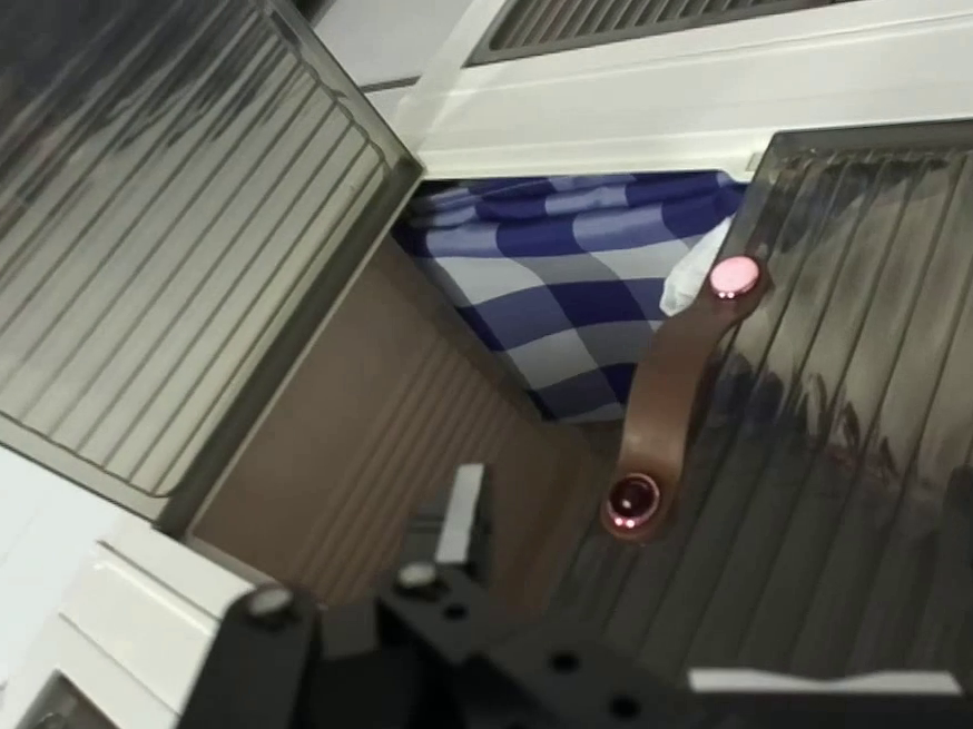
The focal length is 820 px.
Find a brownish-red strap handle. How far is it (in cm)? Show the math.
Pixel: (666, 393)
Edges: (635, 376), (703, 405)
Size in pixels = √((703 - 635)² + (405 - 376)²) = 74 px
Actual size ≈ 2.1 cm
Distance = focal length × actual size / size in pixels = 820 × 2.1 / 74 = 23.3 cm
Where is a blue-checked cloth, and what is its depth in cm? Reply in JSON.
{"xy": [547, 252], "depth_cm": 38.3}
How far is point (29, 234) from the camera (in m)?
0.29
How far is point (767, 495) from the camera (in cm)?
20.8
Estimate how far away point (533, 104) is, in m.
0.36
